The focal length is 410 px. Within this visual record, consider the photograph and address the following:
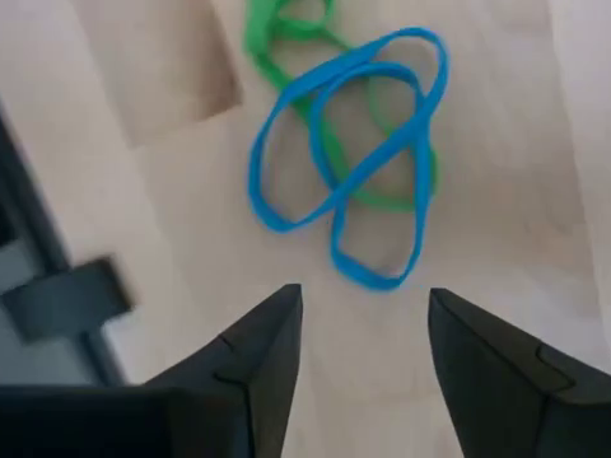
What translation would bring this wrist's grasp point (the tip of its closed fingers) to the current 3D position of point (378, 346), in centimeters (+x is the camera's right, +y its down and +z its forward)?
(1.0, 2.4, 4.1)

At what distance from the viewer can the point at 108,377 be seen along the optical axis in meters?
0.181

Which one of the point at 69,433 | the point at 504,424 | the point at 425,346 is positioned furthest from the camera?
the point at 425,346

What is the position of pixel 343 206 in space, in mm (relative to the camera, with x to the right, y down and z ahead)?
(13, -7, 136)

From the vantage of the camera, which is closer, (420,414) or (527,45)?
(527,45)

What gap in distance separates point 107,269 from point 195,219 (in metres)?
0.043

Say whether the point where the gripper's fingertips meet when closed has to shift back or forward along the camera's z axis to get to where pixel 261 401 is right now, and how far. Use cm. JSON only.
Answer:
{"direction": "back", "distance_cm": 4.3}

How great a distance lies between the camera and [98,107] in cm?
14.9

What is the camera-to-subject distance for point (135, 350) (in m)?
0.174

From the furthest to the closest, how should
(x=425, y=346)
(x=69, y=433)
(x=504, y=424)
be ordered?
1. (x=425, y=346)
2. (x=504, y=424)
3. (x=69, y=433)

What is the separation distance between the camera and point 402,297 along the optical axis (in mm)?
142

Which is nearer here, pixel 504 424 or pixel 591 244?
pixel 504 424

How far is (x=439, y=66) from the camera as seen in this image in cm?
11.9

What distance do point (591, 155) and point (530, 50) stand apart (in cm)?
3.6

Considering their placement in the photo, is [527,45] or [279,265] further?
[279,265]

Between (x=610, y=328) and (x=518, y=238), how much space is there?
44 millimetres

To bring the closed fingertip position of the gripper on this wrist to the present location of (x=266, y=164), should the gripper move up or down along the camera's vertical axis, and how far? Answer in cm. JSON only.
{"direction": "up", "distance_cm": 4.1}

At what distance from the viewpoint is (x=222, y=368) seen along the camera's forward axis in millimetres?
63

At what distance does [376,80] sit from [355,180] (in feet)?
0.101

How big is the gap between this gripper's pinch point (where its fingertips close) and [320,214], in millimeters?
40

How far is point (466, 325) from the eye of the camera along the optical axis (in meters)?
0.081

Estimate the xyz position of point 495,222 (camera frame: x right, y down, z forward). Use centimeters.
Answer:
(6.1, -0.2, 12.9)

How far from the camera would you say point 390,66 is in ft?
0.393

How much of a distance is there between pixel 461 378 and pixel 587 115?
3.45 inches

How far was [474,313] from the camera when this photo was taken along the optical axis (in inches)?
3.41

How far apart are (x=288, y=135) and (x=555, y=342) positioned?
0.114m

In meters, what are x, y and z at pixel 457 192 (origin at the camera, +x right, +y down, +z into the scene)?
(0.049, -0.012, 0.129)
